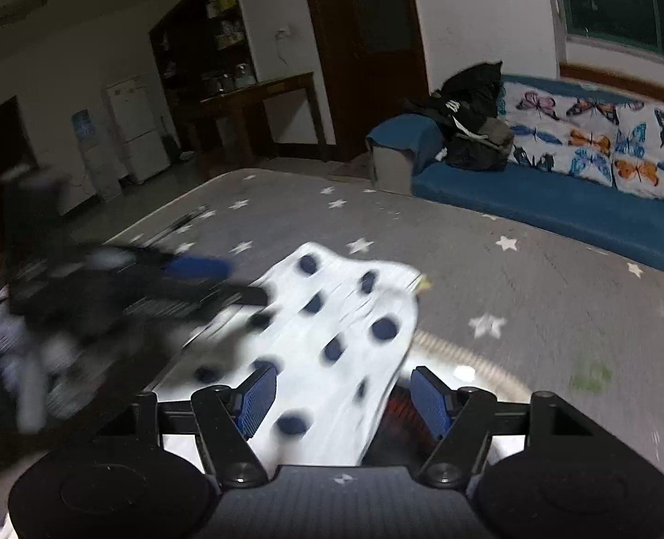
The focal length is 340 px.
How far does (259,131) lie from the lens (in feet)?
9.546

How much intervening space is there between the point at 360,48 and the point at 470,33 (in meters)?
0.781

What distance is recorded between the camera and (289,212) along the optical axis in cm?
45.7

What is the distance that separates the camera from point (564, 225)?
2.895 ft

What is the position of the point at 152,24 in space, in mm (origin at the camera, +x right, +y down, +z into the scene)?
(-2381, -3294, 3204)

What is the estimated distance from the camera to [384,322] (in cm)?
24.8

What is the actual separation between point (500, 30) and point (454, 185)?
39.99 inches

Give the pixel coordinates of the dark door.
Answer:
(365, 58)

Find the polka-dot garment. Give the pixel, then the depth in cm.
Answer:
[329, 338], 25.1 cm

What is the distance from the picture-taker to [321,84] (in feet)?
7.362

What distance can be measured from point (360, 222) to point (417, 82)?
184.8 centimetres

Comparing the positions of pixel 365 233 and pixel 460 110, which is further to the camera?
pixel 460 110

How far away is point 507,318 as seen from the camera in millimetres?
237

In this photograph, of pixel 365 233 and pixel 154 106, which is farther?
pixel 154 106

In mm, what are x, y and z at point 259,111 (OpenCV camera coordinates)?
(-649, -1415, 2780)

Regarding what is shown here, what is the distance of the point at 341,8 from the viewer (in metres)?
1.819

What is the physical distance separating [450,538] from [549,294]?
0.871ft

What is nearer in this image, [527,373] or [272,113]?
[527,373]

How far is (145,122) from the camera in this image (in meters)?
3.535
